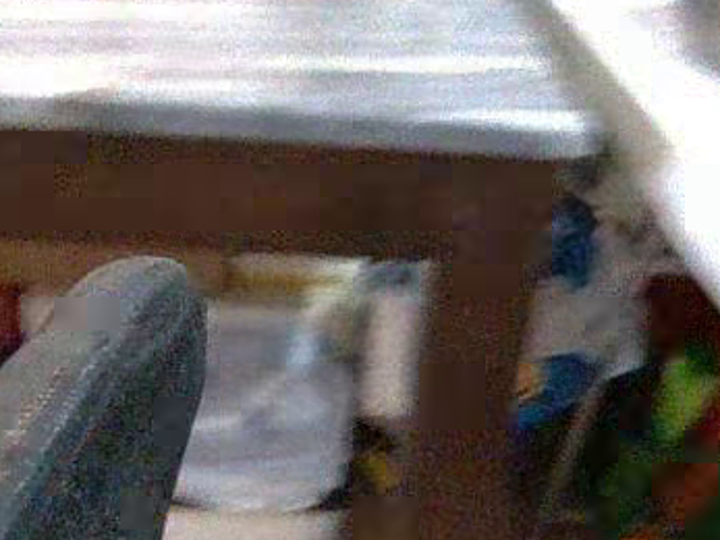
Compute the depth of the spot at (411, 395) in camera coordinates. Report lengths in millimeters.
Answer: 500 millimeters
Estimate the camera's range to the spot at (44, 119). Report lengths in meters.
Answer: 0.371 meters
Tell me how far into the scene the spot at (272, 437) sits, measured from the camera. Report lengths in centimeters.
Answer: 84.9 centimeters
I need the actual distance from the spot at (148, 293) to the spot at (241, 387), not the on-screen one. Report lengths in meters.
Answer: 0.821 meters
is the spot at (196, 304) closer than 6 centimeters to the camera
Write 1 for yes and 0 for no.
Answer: 0
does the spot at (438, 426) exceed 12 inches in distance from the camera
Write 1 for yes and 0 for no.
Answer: 1
